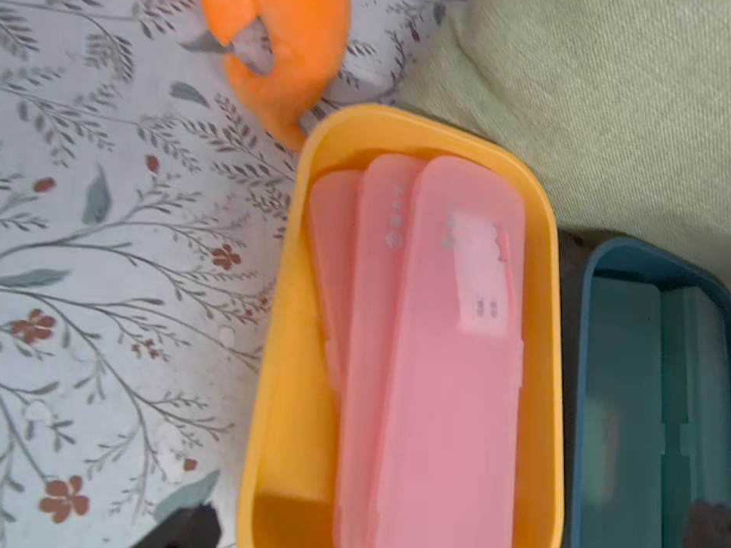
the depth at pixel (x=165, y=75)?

I'd estimate 32.9cm.

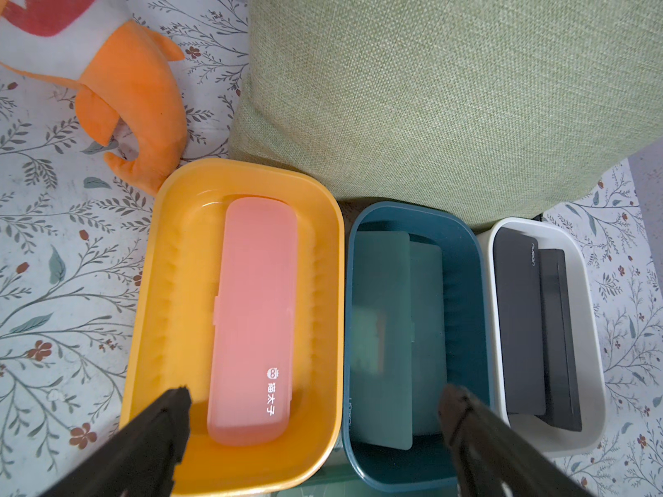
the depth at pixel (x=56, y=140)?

I'd estimate 25.3cm.

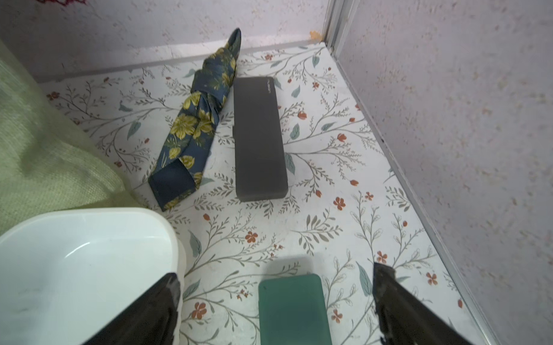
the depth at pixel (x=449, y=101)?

I'd estimate 26.4cm.

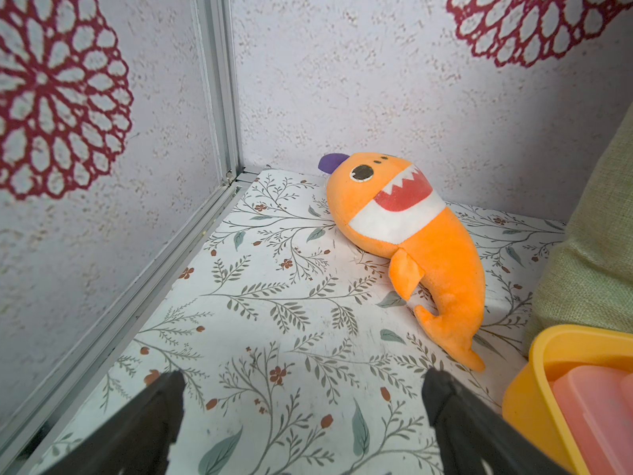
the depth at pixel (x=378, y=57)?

I'd estimate 35.1cm.

